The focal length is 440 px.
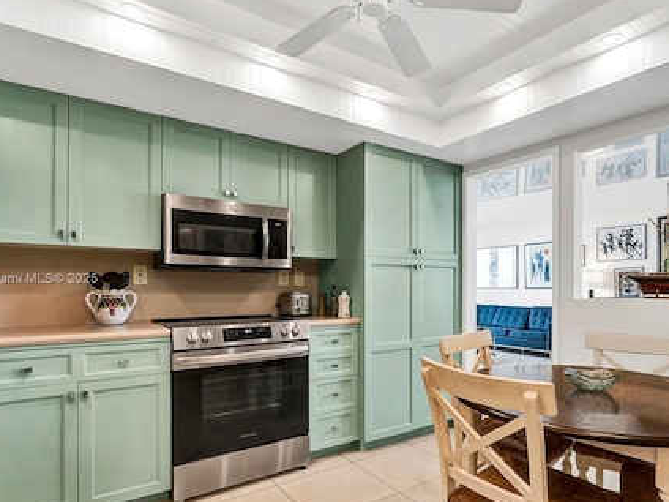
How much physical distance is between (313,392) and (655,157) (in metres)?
6.08

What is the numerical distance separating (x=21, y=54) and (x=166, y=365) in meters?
1.59

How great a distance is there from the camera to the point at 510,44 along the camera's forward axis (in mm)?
2494

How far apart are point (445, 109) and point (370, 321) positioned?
1574 millimetres

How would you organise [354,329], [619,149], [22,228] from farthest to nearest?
[619,149] > [354,329] > [22,228]

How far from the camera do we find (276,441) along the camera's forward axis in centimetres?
280

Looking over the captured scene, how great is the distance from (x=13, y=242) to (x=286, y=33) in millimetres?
1772

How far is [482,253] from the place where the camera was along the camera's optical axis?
8.77 metres

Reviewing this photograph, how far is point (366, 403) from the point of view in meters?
3.11

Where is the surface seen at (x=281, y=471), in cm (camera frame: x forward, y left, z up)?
(281, 32, -141)

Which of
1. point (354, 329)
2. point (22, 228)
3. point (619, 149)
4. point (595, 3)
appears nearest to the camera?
point (595, 3)

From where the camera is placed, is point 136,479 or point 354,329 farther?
point 354,329

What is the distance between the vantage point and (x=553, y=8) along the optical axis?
2.17m

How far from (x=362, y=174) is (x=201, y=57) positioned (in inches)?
49.6

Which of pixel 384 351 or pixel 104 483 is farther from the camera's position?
pixel 384 351

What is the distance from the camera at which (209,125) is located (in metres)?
3.02

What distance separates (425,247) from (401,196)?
0.45 m

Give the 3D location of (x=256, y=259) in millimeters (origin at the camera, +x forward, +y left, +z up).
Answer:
(3085, 501, -68)

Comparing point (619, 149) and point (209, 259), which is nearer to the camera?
point (209, 259)

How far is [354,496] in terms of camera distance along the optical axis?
96.4 inches

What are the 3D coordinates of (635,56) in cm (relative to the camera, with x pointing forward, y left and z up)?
(201, -146, 95)

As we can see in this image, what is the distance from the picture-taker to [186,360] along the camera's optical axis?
101 inches

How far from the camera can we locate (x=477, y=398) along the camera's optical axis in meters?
1.20
